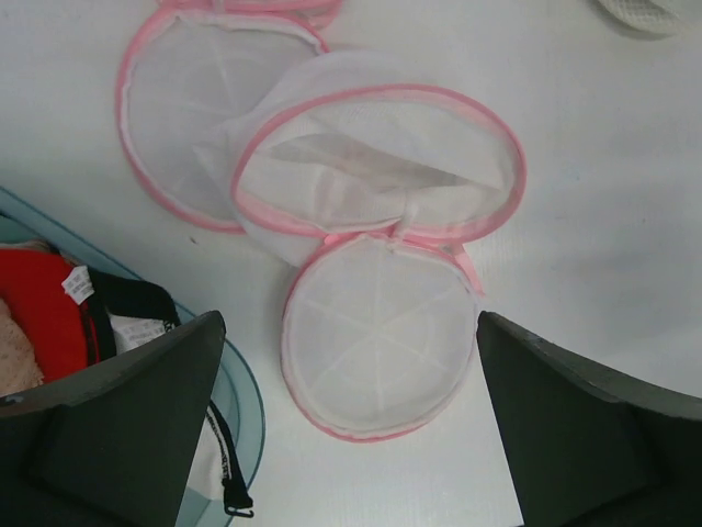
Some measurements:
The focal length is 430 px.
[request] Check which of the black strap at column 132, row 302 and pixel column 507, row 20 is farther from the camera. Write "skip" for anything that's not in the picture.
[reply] pixel column 507, row 20
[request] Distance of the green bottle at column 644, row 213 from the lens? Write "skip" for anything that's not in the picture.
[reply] skip
